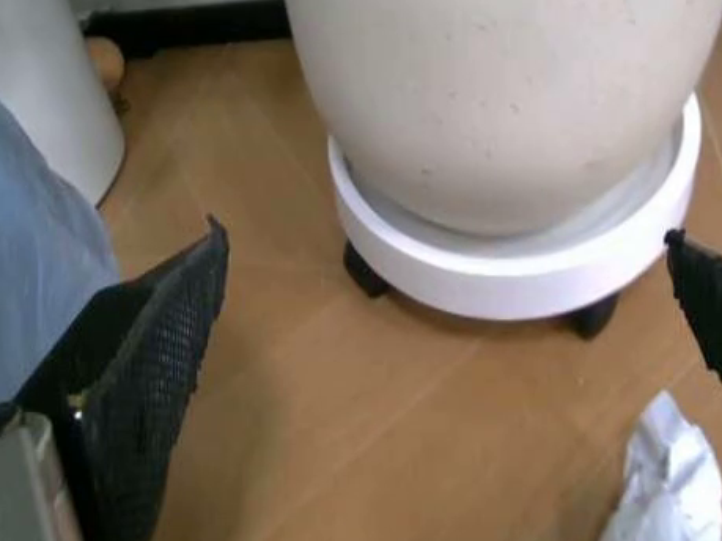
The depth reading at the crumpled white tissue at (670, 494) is 34.8cm.
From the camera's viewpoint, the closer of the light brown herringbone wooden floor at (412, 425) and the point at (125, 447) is the point at (125, 447).
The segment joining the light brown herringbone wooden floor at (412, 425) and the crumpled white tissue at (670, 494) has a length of 22.7cm.
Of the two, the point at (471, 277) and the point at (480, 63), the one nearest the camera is the point at (480, 63).
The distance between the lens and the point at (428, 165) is 40.5cm.
